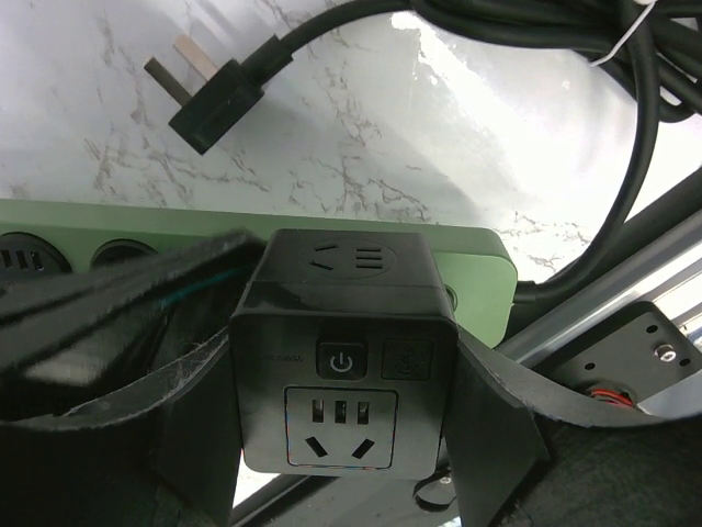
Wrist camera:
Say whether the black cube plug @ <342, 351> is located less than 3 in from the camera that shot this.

no

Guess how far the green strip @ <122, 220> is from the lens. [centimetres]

Estimated at 17.3 cm.

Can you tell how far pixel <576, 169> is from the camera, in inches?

Its depth is about 7.9 in.

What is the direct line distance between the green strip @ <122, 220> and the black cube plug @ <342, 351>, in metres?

Roughly 0.117 m in a straight line.

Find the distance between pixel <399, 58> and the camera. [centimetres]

Pixel <399, 58> sits about 17.6 cm away.

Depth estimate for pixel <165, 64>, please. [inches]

Roughly 7.0 in from the viewpoint.

